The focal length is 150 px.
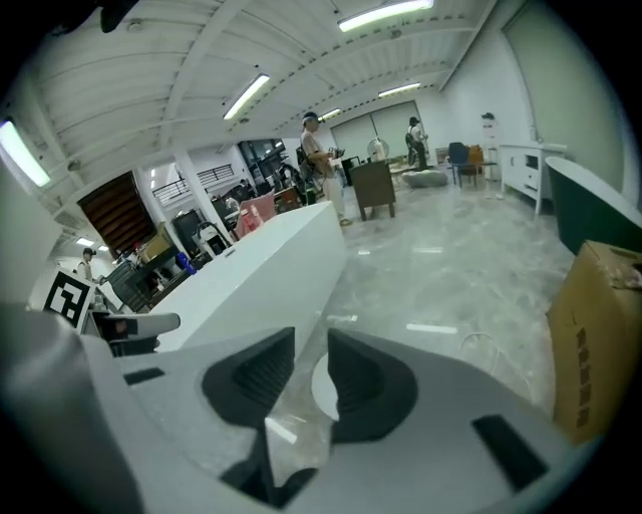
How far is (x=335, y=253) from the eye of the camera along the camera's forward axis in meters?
1.21

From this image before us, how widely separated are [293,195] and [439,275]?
465.3cm

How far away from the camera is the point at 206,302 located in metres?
0.50

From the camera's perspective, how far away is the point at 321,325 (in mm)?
908

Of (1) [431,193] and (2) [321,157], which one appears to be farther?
(1) [431,193]

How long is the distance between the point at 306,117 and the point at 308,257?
1.85 metres

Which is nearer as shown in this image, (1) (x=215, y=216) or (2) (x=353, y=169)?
(2) (x=353, y=169)

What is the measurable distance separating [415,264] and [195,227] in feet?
12.49

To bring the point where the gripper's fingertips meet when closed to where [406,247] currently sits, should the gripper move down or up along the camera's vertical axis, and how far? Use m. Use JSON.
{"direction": "up", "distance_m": 0.138}

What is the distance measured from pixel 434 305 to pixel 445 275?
10.88 inches

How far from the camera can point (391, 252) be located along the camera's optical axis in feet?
4.13

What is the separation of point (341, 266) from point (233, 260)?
0.85 metres

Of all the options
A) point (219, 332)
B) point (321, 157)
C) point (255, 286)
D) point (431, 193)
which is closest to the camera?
point (219, 332)

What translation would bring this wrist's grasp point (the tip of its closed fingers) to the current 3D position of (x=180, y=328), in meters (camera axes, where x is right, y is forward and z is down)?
(-0.463, 0.297, 0.201)

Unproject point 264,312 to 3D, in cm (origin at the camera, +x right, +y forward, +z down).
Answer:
(-20.7, 60.9, 23.7)

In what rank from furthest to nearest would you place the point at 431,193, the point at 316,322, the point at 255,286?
the point at 431,193 → the point at 316,322 → the point at 255,286

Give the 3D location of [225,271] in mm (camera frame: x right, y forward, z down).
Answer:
(-453, 719, 75)

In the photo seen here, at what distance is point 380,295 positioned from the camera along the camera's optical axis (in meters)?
0.93

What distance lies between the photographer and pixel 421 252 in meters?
1.10

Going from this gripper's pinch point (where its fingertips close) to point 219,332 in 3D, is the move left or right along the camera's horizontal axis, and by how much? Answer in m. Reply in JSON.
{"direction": "left", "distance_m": 0.311}

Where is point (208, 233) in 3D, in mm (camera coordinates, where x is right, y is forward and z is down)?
(-1935, 2465, -436)

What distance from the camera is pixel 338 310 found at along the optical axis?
96.2 centimetres

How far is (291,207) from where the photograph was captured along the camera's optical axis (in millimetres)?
4831

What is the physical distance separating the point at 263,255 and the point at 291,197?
14.696ft

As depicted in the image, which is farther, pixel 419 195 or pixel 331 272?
pixel 419 195

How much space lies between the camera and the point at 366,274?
1.15 m

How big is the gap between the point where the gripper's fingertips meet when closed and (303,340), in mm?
836
